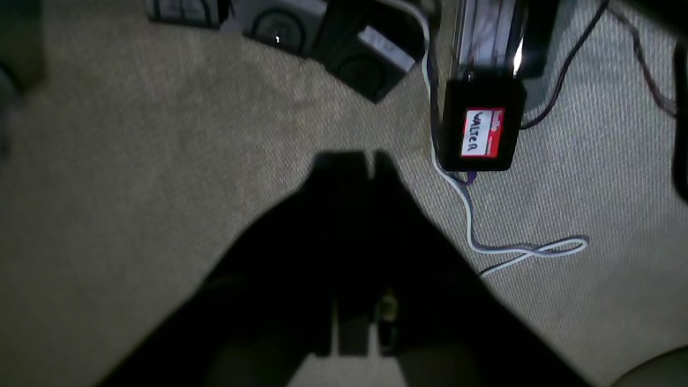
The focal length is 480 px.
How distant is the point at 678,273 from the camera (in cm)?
85.5

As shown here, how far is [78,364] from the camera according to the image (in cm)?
106.0

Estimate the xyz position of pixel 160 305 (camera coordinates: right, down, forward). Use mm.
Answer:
(-361, 222, 942)

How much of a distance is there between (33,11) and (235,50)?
0.26 meters

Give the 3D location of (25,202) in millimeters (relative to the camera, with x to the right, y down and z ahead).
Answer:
(-540, 16, 814)

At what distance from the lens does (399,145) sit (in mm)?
725

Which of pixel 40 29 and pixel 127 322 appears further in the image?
pixel 127 322

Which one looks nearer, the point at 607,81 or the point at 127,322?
the point at 607,81

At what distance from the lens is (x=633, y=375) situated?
3.350ft

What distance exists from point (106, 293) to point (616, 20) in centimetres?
96.4

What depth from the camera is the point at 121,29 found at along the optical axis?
0.64 metres

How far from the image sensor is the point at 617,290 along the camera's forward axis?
88.6 centimetres

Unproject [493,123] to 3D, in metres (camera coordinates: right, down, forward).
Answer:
(0.192, -0.089, 0.619)

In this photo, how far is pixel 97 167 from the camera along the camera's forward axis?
77.0cm

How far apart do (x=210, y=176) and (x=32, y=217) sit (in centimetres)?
34.0

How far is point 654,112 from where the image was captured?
0.68 m

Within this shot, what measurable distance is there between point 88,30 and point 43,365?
2.669ft

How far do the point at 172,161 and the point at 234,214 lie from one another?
131 mm

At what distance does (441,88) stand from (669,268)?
1.842 ft

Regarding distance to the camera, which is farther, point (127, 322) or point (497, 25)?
point (127, 322)

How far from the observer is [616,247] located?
82.3 centimetres
